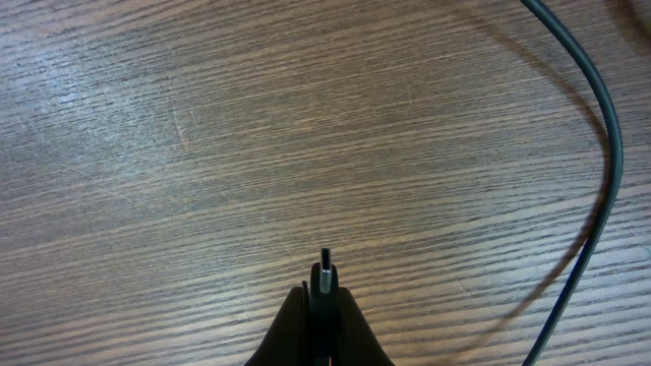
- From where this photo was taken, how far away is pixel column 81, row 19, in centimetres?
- Estimated at 13.7 cm.
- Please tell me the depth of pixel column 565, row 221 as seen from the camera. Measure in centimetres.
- 15.5 cm or so.
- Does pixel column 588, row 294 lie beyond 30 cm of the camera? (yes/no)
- no
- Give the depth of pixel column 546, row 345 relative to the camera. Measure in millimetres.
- 174 mm from the camera.
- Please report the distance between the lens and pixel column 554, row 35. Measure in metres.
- It's roughly 0.132 m from the lens.
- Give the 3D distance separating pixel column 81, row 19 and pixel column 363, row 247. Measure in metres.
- About 0.159 m.
